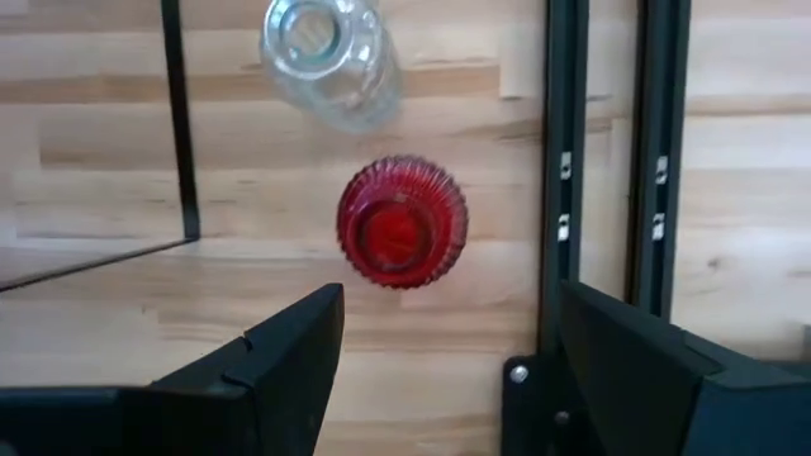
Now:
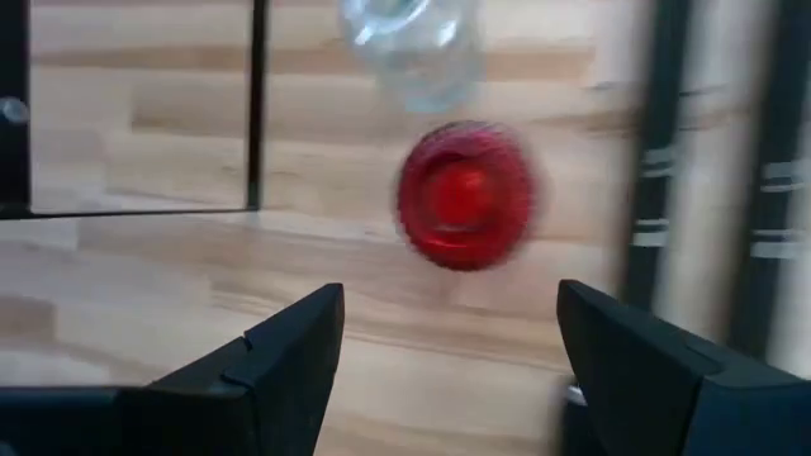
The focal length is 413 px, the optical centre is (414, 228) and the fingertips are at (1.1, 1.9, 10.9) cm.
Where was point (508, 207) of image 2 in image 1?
[443, 234]
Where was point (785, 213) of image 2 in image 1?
[663, 199]
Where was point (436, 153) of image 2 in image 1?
[372, 195]
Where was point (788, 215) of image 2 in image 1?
[666, 201]
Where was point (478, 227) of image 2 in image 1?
[416, 258]
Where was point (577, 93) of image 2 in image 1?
[488, 105]
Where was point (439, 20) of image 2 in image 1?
[362, 66]
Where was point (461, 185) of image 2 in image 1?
[397, 223]
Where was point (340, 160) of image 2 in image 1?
[276, 184]
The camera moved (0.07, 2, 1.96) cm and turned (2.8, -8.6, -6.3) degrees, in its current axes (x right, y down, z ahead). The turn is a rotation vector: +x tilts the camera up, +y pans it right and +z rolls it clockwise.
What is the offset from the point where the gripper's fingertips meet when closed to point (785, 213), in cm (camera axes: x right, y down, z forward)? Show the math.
Match in image 1: (663, 199)
Lens distortion: small
With the camera's turn undone = (663, 199) rotated by (-2.8, 8.6, 6.3) degrees = (757, 251)
Shift in y = 251 - 213 = 38 px
Pixels from centre = 251 - 228 = 23 px
Depth = (focal length * move down - pixels from centre * move ahead) / shift = (413 * 2 - 23 * 1.96) / 38 = (826 - 45.08) / 38 = 780.92 / 38 = 20.6 cm
Right of the camera: about 18.8 cm
Down from the camera: about -0.8 cm
From the fingertips = (right, down, depth) - fingertips = (18.8, -0.8, 20.6) - (1.1, 1.9, 10.9) = (17.7, -2.7, 9.7) cm
Is that point where the fingertips would close? no
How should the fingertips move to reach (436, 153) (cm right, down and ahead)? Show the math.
Match in image 1: (372, 195)
Lens distortion: small
With the camera's turn undone = (372, 195) rotated by (-2.8, 8.6, 6.3) degrees = (437, 214)
Shift in y = 214 - 153 = 61 px
Pixels from centre = 214 - 228 = -14 px
Depth = (focal length * move down - pixels from centre * move ahead) / shift = (413 * 2 - (-14) * 1.96) / 61 = (826 - (-27.44)) / 61 = 853.44 / 61 = 14.0 cm
Right of the camera = (x - centre x) * depth / focal length = (436 - 414) * 14.0 / 413 = 0.7 cm
Down from the camera = (y - centre y) * depth / focal length = (153 - 228) * 14.0 / 413 = -2.5 cm
From the fingertips = (right, down, depth) - fingertips = (0.7, -2.5, 14.0) - (1.1, 1.9, 10.9) = (-0.4, -4.4, 3.1) cm
Is that point where the fingertips would close? no
